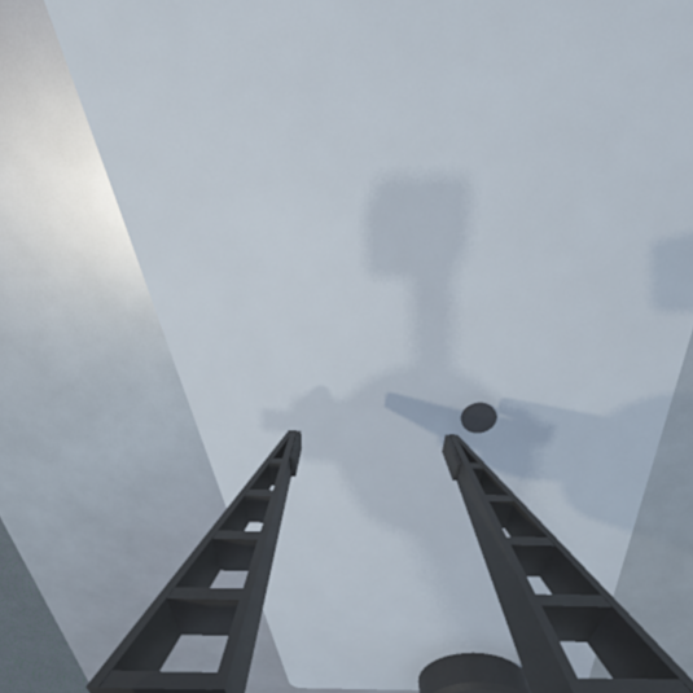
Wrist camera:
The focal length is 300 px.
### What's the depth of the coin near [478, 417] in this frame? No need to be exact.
The camera is 16 centimetres from the coin near [478, 417].

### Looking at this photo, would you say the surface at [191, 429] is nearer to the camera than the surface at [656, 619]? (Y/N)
Y

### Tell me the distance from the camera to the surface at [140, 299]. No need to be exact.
Depth: 15 centimetres.

